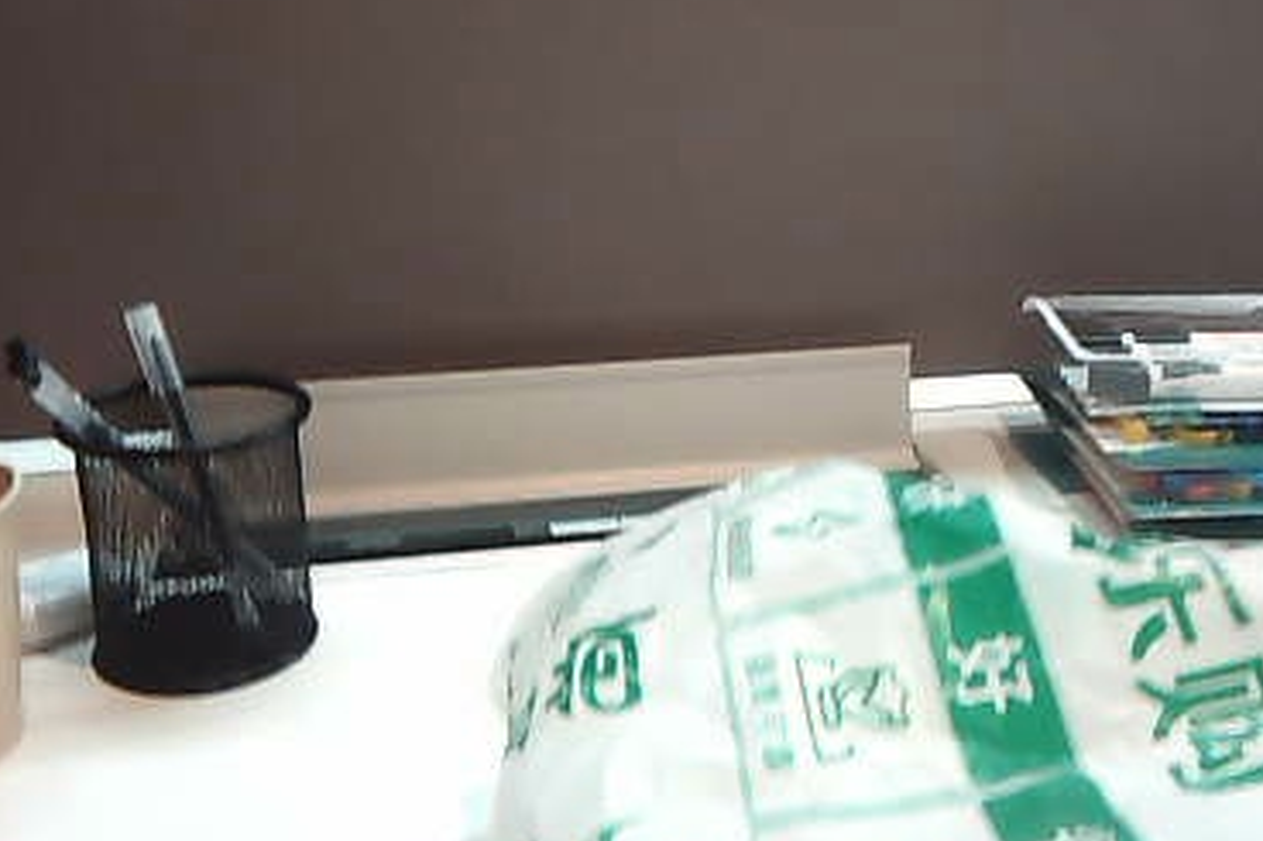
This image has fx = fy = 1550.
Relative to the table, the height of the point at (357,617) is 0.0 cm.
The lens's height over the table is 30.1 cm.
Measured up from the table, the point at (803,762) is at 13.9 cm.
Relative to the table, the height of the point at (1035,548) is 16.1 cm.
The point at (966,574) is 15.7 cm above the table.
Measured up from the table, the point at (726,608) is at 15.3 cm.
